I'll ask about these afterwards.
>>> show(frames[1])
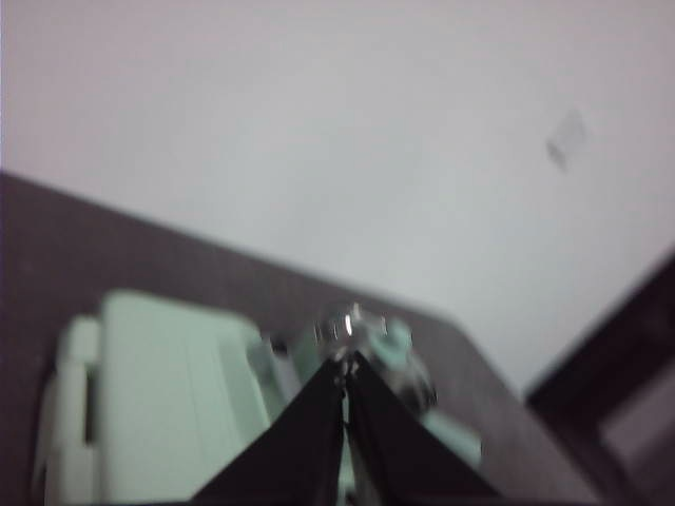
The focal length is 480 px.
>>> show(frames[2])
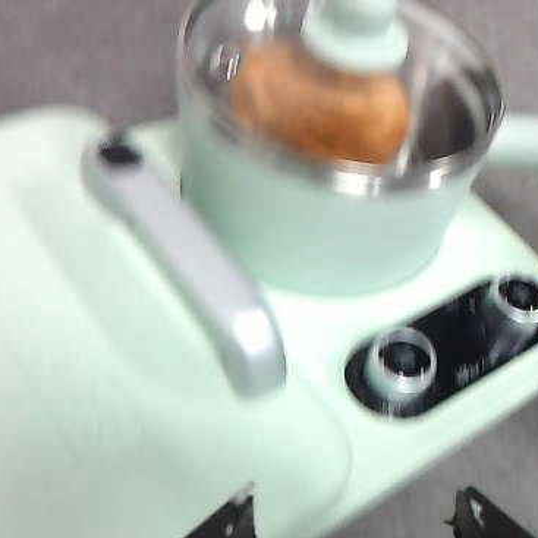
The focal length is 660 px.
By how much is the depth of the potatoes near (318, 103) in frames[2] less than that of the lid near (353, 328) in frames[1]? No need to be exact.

9 in

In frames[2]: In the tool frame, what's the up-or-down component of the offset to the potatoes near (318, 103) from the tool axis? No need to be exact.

3 in up

